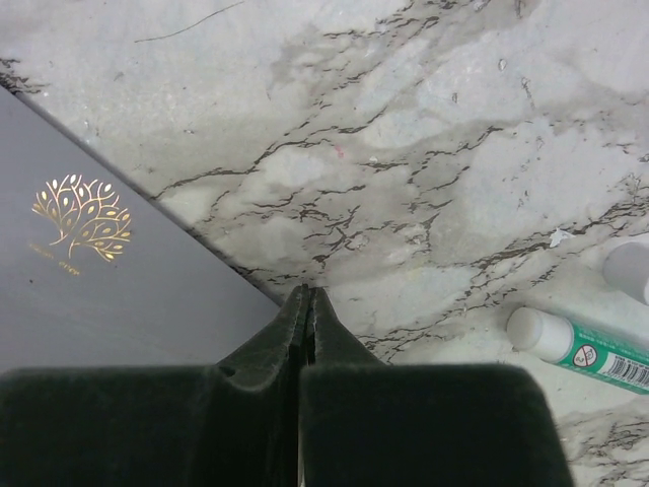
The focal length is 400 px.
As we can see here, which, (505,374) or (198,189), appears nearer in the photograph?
(505,374)

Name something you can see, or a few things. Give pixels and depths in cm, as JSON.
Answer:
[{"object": "green-and-white glue stick", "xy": [583, 350], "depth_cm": 15.1}, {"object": "gold tree emblem", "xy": [83, 215], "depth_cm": 13.5}, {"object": "small white cap", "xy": [629, 269], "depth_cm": 15.0}]

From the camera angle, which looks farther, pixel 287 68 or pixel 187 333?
pixel 187 333

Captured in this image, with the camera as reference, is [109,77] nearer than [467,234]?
Yes

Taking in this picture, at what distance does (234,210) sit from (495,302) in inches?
4.34

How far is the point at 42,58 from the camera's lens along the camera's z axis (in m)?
0.12

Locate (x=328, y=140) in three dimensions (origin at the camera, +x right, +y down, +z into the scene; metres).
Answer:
(0.000, -0.036, 0.136)

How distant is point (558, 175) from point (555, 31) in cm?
4.9

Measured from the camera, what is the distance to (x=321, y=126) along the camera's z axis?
0.441ft

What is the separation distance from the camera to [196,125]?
0.13 m

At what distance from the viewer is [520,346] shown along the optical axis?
155 millimetres

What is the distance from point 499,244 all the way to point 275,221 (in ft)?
0.28

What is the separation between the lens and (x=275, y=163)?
0.450ft

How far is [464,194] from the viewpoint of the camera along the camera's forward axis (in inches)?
5.77

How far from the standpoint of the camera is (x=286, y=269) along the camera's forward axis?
0.493 feet

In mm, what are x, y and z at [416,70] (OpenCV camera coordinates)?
(29, -58, 131)

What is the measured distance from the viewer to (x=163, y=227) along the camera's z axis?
0.14 m

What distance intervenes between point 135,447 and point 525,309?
15.9 cm
